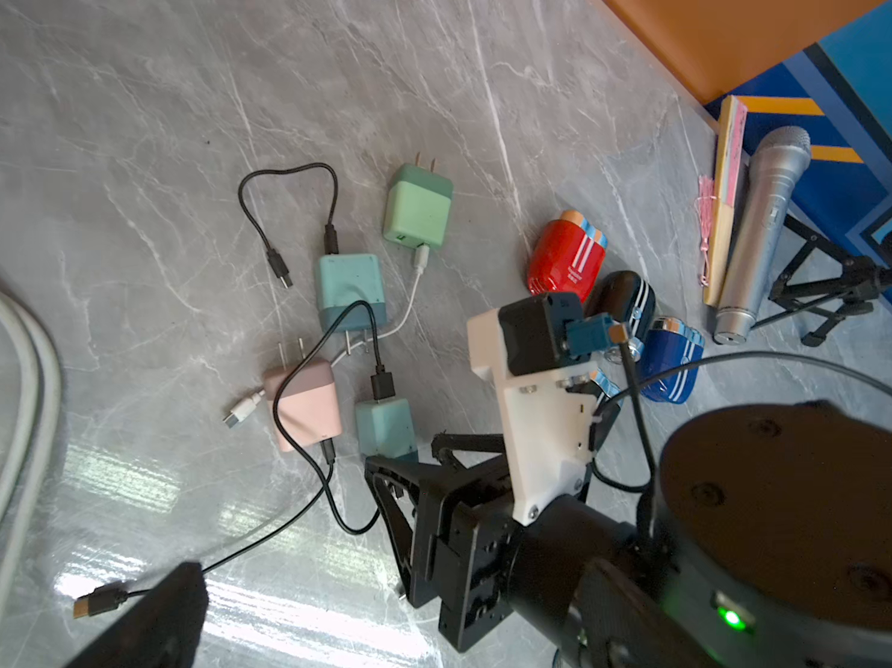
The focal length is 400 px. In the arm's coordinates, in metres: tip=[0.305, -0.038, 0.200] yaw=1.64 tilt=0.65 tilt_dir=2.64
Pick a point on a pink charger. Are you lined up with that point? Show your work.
Pink charger: pixel (307, 409)
Spot straight below the gripper: (290, 454)
Gap right in the picture ~ 0.005 m
Gap up in the picture ~ 0.029 m
Picture right, in the arm's axes = (cos(yaw), sin(yaw)) = (cos(1.64), sin(1.64)) = (-0.069, 0.998)
Picture up, in the arm's axes = (-sin(yaw), cos(yaw)) = (-0.998, -0.069)
Move = gap right * picture right + gap up * picture up = 0.005 * (-0.069, 0.998) + 0.029 * (-0.998, -0.069) = (-0.029, 0.003) m
Goal = tip + move = (0.305, -0.038) + (-0.029, 0.003) = (0.276, -0.035) m
Length of the move = sqrt((-0.029)**2 + 0.003**2) = 0.029 m
Lined up (within 0.02 m)? 0.029 >= 0.02, so no
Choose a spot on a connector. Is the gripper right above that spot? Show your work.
Connector: pixel (106, 597)
Spot straight below the gripper: (290, 454)
Gap right in the picture ~ -0.099 m
Gap up in the picture ~ -0.067 m
Picture right, in the arm's axes = (cos(yaw), sin(yaw)) = (cos(1.64), sin(1.64)) = (-0.069, 0.998)
Picture up, in the arm's axes = (-sin(yaw), cos(yaw)) = (-0.998, -0.069)
Move = gap right * picture right + gap up * picture up = -0.099 * (-0.069, 0.998) + (-0.067) * (-0.998, -0.069) = (0.074, -0.094) m
Goal = tip + move = (0.305, -0.038) + (0.074, -0.094) = (0.379, -0.132) m
Length of the move = sqrt(0.074**2 + (-0.094)**2) = 0.120 m
Lined up (within 0.02 m)? 0.120 >= 0.02, so no
